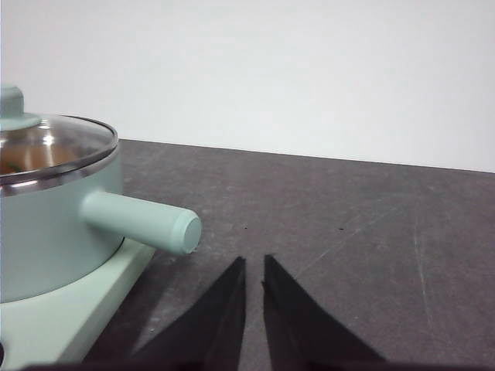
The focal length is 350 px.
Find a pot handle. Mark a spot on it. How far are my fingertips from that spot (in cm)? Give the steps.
Where the fingertips would meet: at (256, 268), depth ~ 12.3 cm
Pot handle: at (171, 228), depth ~ 22.5 cm
Ahead = object depth - fingertip depth = 22.5 - 12.3 = 10.2 cm
Right of the fingertips ~ -5.4 cm
Down from the fingertips ~ -0.1 cm
Straight-line distance = sqrt(ahead**2 + right**2 + down**2) = sqrt(10.2**2 + (-5.4)**2 + (-0.1)**2) = 11.5 cm
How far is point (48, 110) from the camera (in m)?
0.78
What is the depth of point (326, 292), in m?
0.35
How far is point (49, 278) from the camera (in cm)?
24.9
